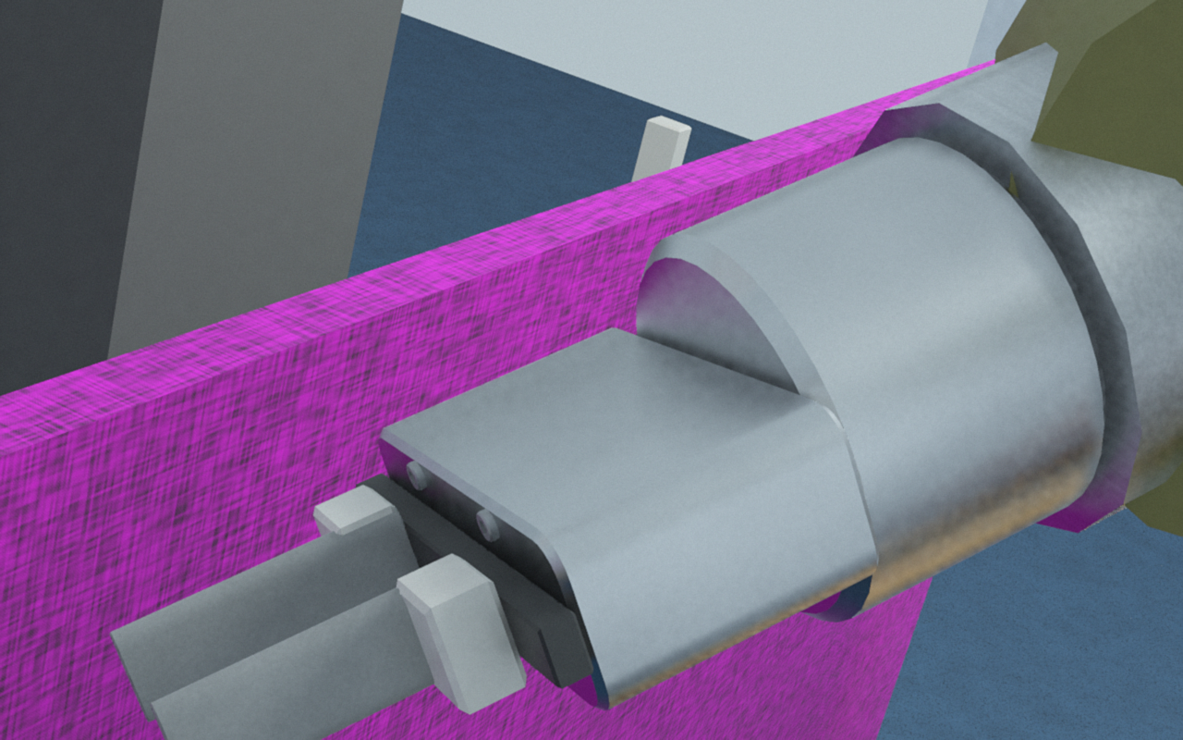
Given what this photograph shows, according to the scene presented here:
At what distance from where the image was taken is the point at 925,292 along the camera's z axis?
295 millimetres

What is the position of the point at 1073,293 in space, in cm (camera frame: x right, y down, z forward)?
(7.7, -1.2, 30.1)

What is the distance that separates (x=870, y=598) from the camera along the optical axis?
30.5cm

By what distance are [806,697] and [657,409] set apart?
38.50 inches

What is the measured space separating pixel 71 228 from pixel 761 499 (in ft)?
5.17

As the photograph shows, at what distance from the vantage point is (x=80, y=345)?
178.6 centimetres

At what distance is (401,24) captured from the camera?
580.5 cm

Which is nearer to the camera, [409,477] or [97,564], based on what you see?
[409,477]

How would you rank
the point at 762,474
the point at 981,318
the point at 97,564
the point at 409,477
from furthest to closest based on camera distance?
the point at 97,564 → the point at 409,477 → the point at 981,318 → the point at 762,474

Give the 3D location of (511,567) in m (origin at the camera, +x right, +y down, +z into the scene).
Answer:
(-0.012, 0.030, 0.285)

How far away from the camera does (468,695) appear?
0.27 meters

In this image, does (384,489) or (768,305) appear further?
(384,489)

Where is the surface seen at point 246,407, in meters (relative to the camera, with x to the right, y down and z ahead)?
(-0.086, 0.009, 0.468)

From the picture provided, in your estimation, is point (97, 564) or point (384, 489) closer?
point (384, 489)

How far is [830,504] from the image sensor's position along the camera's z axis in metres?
0.28

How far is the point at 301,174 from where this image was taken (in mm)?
1955

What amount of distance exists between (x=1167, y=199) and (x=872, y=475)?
67mm

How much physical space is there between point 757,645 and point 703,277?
0.78 m

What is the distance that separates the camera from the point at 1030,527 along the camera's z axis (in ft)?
11.02

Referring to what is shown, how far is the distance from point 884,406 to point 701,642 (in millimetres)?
47

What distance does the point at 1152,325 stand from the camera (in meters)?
0.30

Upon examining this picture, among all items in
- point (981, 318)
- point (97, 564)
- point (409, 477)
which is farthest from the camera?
point (97, 564)

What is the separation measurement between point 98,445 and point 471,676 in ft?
0.57
